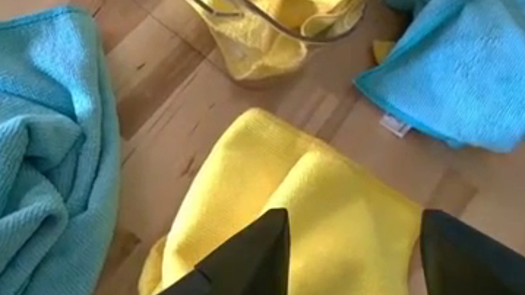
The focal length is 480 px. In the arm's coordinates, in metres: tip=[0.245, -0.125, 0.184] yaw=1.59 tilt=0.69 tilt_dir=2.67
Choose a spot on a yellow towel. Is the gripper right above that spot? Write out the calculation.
Yellow towel: pixel (315, 235)
Going straight down, the gripper lands at: (221, 257)
Offset right in the image ≈ 0.045 m
Offset up in the image ≈ 0.011 m
Image right, in the arm's axes = (cos(yaw), sin(yaw)) = (cos(1.59), sin(1.59)) = (-0.019, 1.000)
Image up, in the arm's axes = (-sin(yaw), cos(yaw)) = (-1.000, -0.019)
Move = offset right · image right + offset up · image up = 0.045 · (-0.019, 1.000) + 0.011 · (-1.000, -0.019) = (-0.012, 0.045) m
New position = tip + move = (0.245, -0.125) + (-0.012, 0.045) = (0.233, -0.080) m
Distance to move = √((-0.012)² + 0.045²) = 0.047 m
Lined up (within 0.02 m)? 0.047 ≥ 0.02, so no
